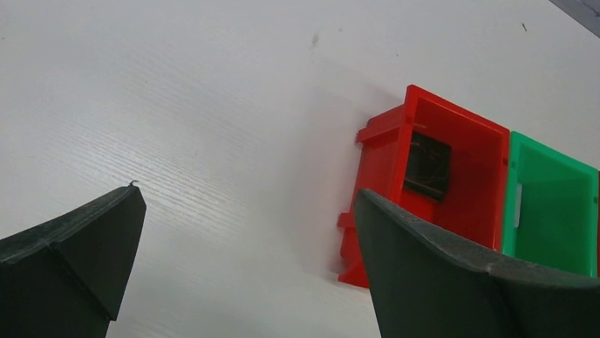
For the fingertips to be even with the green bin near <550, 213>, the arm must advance 5.1 in.
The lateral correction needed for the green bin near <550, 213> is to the right.
